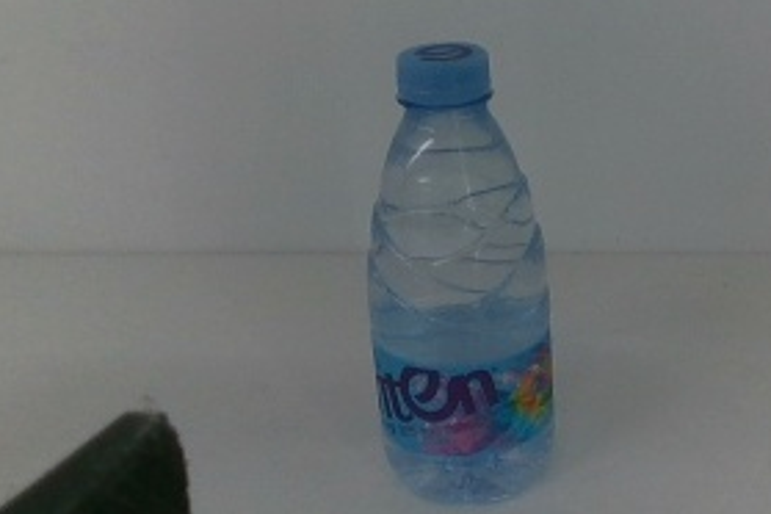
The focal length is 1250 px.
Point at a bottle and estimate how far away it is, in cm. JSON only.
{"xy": [457, 255], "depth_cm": 42.3}
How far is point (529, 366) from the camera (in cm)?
44.0
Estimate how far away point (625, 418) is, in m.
0.506
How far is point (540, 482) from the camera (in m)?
0.468
